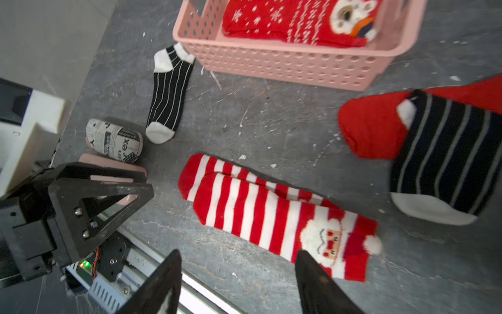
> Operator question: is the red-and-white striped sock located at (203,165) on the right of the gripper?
no
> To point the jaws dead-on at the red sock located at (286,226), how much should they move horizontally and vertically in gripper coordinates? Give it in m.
right by 0.059, down by 0.096
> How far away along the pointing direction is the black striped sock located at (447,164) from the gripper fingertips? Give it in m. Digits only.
0.112
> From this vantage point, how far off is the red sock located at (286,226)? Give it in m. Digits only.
0.238
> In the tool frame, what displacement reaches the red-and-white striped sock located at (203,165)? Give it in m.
left by 0.068, down by 0.055, forward by 0.196
